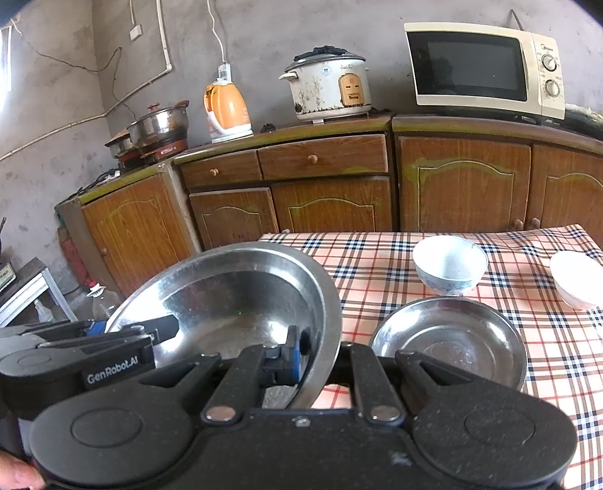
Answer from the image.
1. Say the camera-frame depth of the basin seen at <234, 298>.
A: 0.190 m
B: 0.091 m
A: 0.190 m
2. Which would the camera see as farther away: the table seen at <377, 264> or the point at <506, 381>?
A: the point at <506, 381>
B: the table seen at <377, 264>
B: the table seen at <377, 264>
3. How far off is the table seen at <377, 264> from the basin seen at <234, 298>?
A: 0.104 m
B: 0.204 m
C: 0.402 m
C: 0.402 m
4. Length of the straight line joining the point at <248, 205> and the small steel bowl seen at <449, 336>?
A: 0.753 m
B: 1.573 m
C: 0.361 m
A: 0.753 m
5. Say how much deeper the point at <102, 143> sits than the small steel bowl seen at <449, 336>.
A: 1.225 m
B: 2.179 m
A: 1.225 m
